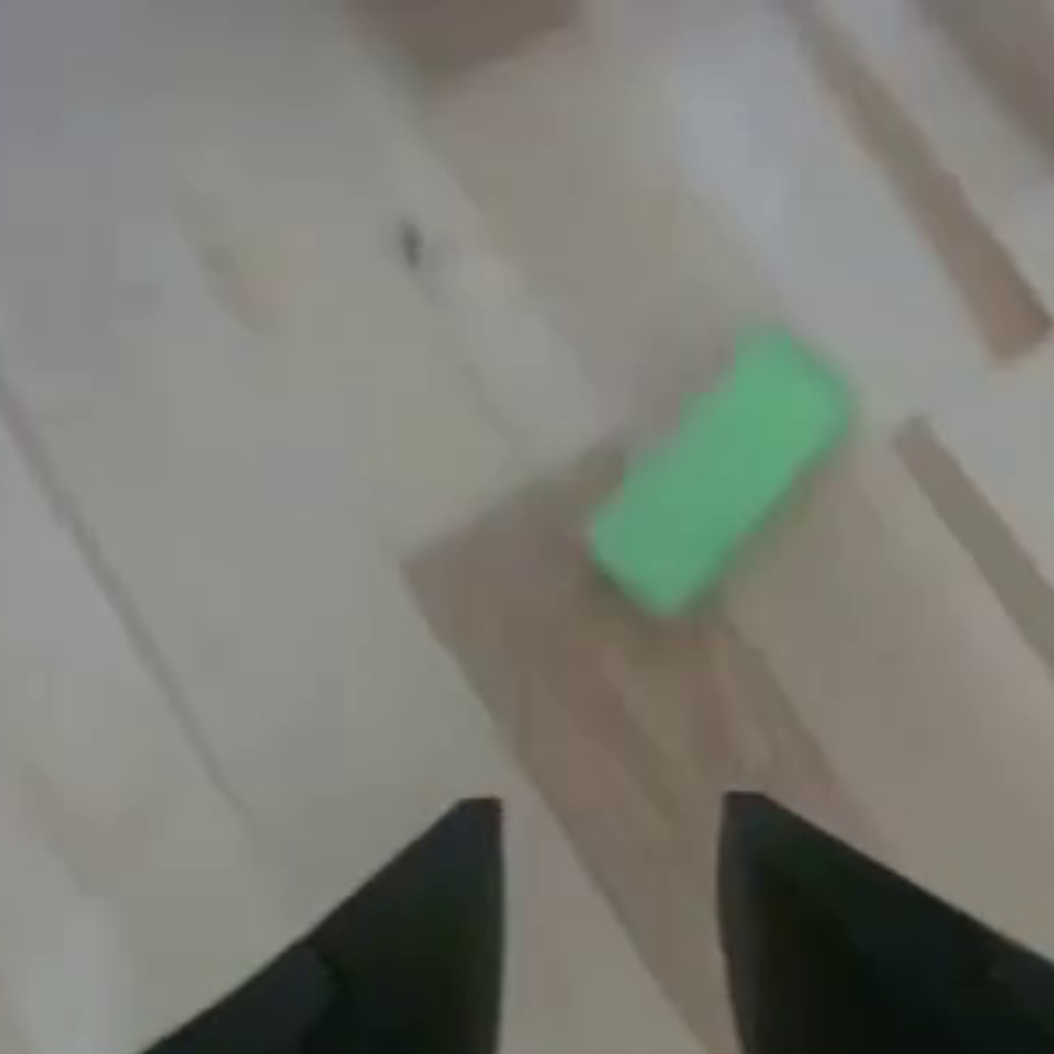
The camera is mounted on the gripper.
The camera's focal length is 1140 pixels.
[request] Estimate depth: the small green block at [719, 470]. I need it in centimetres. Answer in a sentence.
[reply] The depth of the small green block at [719, 470] is 19.6cm.
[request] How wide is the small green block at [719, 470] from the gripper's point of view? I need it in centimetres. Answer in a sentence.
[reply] Side to side, the width of the small green block at [719, 470] is about 2.3cm.
